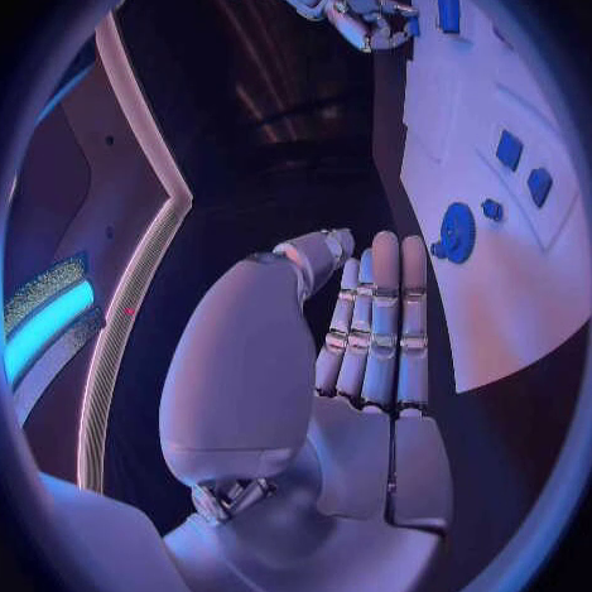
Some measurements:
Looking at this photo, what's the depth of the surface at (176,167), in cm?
Roughly 146.6cm from the viewpoint.
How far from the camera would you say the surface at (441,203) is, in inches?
The surface at (441,203) sits about 7.4in away.
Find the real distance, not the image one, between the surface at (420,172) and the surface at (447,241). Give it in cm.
Around 15.1cm.
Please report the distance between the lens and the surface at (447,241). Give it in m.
That's 0.162m.
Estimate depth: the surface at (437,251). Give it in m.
About 0.189m from the camera.
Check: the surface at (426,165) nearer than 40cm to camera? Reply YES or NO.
YES
